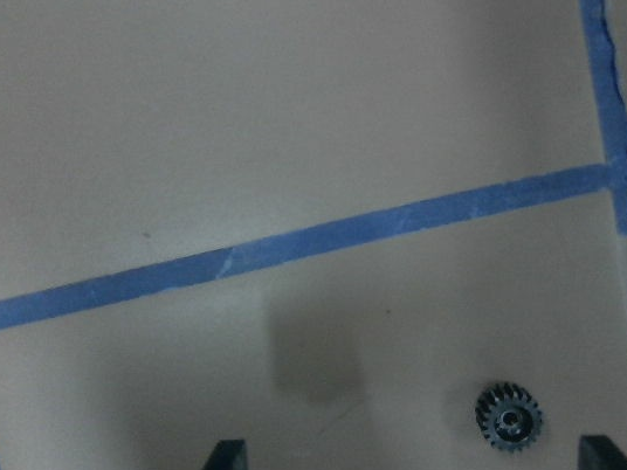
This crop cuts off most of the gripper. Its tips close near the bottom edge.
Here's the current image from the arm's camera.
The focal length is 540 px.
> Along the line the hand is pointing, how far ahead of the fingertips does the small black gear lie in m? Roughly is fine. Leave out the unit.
0.03
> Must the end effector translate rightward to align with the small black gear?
Yep
